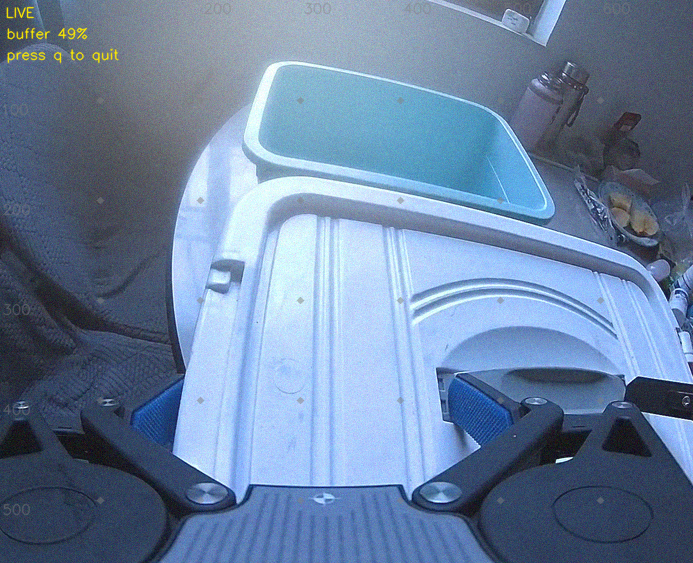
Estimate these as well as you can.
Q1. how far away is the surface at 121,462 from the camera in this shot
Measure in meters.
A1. Approximately 0.070 metres.

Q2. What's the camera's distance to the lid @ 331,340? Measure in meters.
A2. Approximately 0.155 metres.

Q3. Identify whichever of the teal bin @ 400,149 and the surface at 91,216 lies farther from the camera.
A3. The surface at 91,216.

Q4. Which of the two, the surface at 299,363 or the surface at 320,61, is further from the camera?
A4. The surface at 320,61.

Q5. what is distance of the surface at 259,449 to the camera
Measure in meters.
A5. Approximately 0.119 metres.

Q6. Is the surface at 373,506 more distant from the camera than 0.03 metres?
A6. Yes.

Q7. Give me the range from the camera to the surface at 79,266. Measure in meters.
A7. Approximately 0.650 metres.

